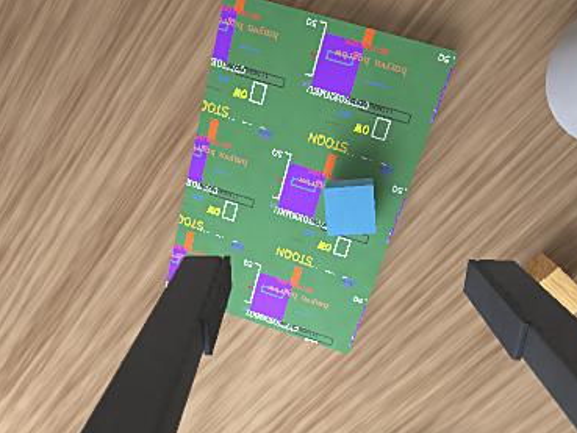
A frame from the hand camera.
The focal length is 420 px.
Query: The block @ (349, 207) is how far from the camera (millimetres)? Tell me briefly.
Result: 240 millimeters.
Query: How far away from the viewer does the point at (221, 110) sit (millimetres)? Tell me briefly.
Result: Roughly 269 millimeters from the viewpoint.
Query: How far is the book @ (293, 141) from me, looking through this camera (millimetres)? Tell me briefly.
Result: About 265 millimeters from the camera.
Query: Tell me the distance from the viewpoint to the point at (277, 125). (in millimetres) Tell me briefly.
Result: Roughly 265 millimeters.
Query: Find the distance between the point at (199, 208) and the camera. (in millimetres) Tell me briefly.
Result: Looks like 287 millimeters.
Query: Please determine whether the point at (294, 339) is closer to the camera than the point at (512, 247).
Result: No.
Query: The block @ (349, 207) to the book @ (293, 141), how far (millimetres)? Tell me briefly.
Result: Roughly 58 millimeters in a straight line.
